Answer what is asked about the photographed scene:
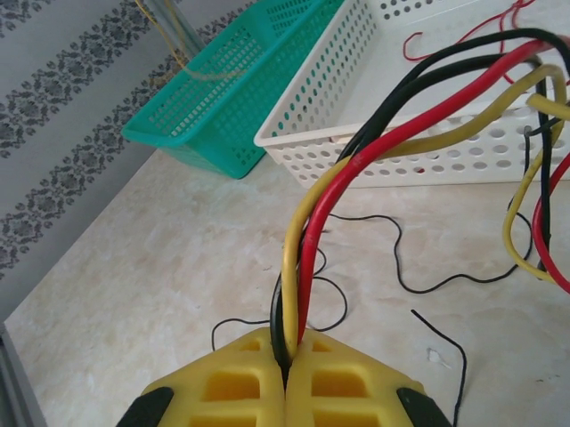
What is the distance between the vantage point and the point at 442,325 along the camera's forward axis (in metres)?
0.22

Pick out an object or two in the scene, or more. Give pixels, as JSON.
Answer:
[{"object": "red cable", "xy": [325, 205]}, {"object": "yellow cable", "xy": [294, 230]}, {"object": "thin black cable", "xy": [397, 259]}]

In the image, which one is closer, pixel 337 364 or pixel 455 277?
pixel 337 364

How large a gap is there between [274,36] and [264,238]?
0.46m

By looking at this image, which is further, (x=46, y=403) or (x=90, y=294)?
(x=90, y=294)

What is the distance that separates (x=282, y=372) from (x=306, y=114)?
0.35m

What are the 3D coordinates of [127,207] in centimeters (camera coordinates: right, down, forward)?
(-28.2, -1.7, 62.6)

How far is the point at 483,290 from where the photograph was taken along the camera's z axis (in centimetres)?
22.0

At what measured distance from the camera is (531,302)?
202mm

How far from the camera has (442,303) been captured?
0.23m

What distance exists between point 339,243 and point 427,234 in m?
0.07

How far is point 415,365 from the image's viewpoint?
0.21 m

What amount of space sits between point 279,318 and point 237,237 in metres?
0.32

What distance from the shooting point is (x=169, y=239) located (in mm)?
472

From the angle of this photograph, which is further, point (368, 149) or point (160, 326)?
point (160, 326)

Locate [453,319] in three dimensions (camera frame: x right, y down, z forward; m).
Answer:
(0.106, 0.064, 0.218)

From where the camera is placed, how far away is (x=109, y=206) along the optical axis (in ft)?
2.23

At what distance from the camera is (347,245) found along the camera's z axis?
0.30m
